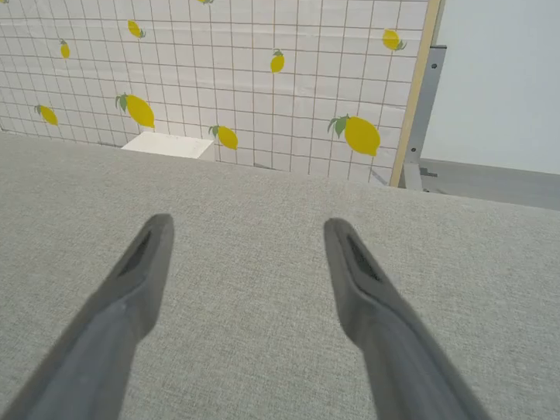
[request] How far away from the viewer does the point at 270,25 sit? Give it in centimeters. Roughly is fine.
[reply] 80
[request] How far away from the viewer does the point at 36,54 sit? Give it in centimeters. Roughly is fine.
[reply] 98
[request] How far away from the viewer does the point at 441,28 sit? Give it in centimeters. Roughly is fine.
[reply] 89
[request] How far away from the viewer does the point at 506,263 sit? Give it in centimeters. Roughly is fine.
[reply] 32
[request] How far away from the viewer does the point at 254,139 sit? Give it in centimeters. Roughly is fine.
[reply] 97
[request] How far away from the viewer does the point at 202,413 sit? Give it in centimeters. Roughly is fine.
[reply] 21
